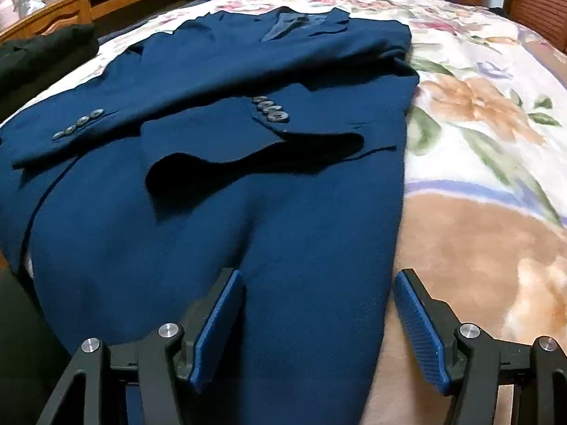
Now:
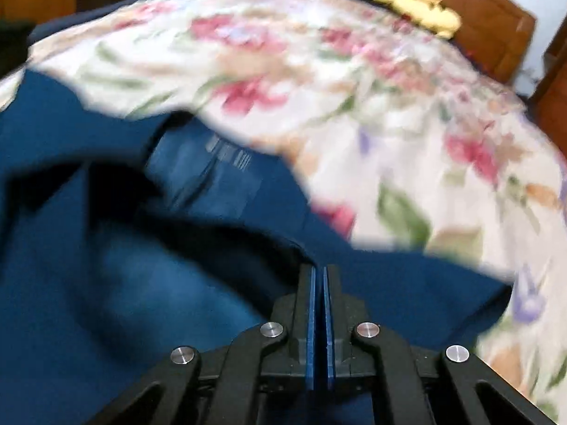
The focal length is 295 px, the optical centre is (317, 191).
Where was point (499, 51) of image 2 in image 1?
out of view
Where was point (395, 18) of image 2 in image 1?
out of view
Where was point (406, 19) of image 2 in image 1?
out of view
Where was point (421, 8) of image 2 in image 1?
out of view
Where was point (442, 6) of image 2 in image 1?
out of view
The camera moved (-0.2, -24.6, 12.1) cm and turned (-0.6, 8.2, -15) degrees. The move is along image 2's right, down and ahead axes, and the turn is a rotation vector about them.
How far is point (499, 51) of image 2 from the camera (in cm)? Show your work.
Same point in image 1: out of view, so can't triangulate
Estimated depth ≈ 128.0 cm
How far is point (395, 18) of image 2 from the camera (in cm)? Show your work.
Same point in image 1: out of view, so can't triangulate
Estimated depth ≈ 119.7 cm
